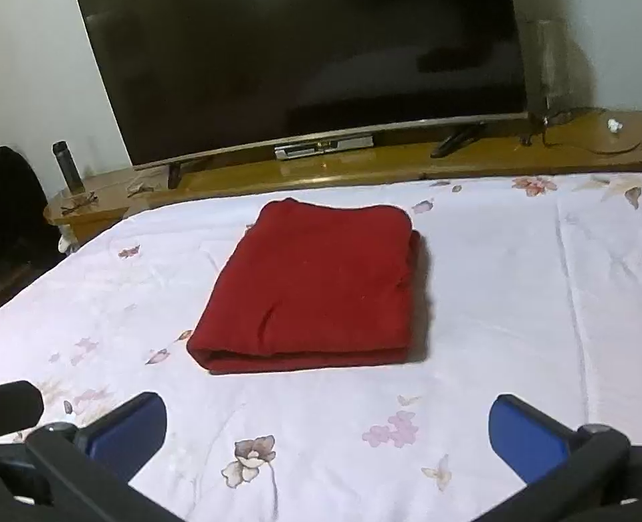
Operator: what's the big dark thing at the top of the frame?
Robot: It's a flat-screen TV.
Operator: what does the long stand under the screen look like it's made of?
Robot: It looks like varnished wood.
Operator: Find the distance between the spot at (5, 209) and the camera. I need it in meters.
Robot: I'd estimate 2.102 meters.
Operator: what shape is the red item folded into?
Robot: It's folded into a roughly four-sided flat stack.
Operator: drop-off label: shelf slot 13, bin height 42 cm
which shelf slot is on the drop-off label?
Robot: The label says shelf slot 13.
